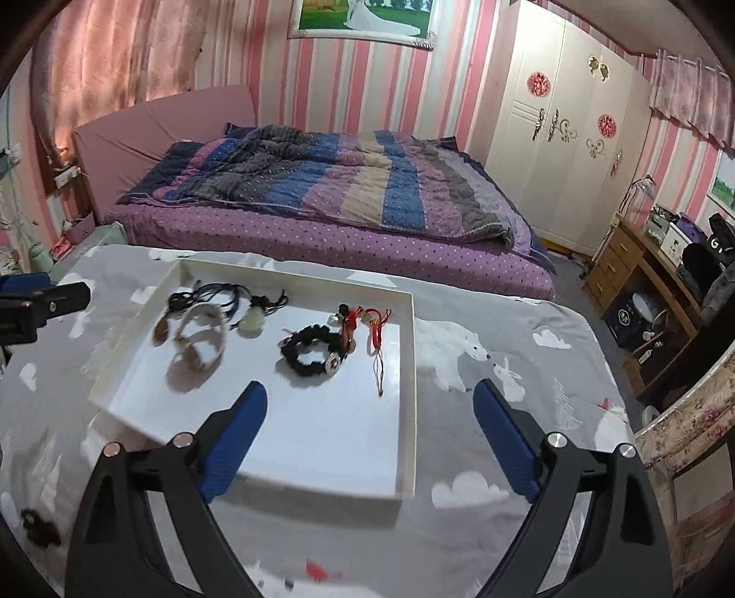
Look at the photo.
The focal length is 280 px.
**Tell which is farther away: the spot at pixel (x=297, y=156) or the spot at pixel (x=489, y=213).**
The spot at pixel (x=297, y=156).

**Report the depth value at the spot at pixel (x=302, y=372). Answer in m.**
0.28 metres.

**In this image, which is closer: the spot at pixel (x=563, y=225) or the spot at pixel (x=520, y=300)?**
The spot at pixel (x=520, y=300).

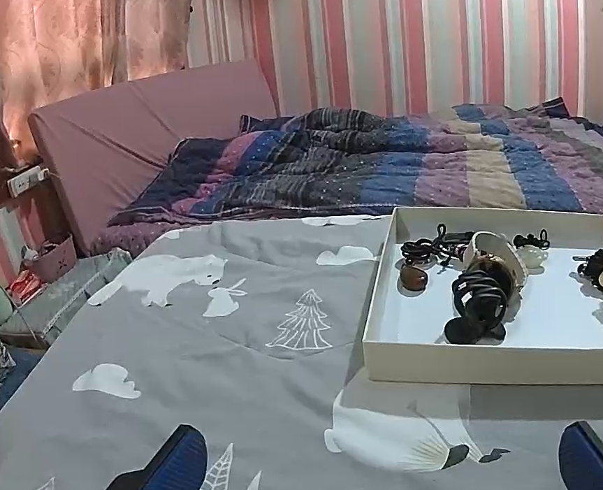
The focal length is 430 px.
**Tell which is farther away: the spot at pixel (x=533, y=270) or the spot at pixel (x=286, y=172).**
The spot at pixel (x=286, y=172).

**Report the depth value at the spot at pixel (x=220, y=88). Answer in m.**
2.44 metres.

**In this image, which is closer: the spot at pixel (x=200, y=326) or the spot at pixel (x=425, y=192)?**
The spot at pixel (x=200, y=326).

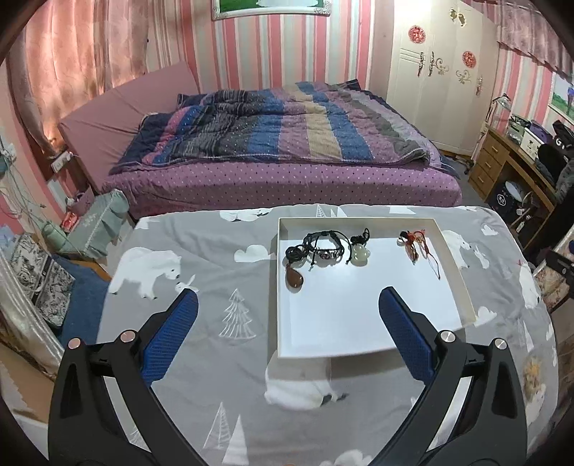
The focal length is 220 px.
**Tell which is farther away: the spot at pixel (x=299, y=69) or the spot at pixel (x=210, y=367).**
The spot at pixel (x=299, y=69).

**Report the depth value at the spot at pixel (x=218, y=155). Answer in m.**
1.08 metres.

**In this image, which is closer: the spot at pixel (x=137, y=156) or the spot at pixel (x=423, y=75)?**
The spot at pixel (x=137, y=156).

